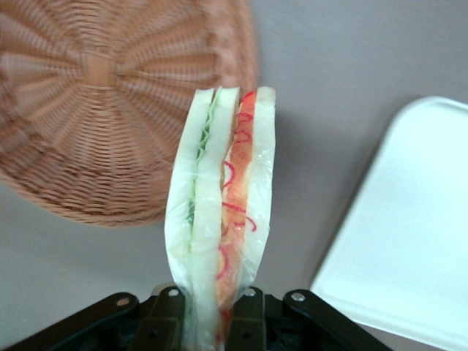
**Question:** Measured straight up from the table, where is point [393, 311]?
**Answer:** Its height is 0 centimetres.

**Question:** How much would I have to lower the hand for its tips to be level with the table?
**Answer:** I'd estimate 15 centimetres.

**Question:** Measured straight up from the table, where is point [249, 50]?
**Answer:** Its height is 6 centimetres.

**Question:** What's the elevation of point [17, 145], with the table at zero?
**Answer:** Its height is 3 centimetres.

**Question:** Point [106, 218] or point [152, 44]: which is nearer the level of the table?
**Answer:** Point [152, 44] is lower.

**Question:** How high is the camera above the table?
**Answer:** The camera is at 28 centimetres.

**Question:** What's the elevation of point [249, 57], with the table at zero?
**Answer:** Its height is 6 centimetres.

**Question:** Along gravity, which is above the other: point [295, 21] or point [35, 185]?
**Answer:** Point [35, 185] is higher.

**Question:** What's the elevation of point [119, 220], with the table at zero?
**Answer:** It's 5 centimetres up.

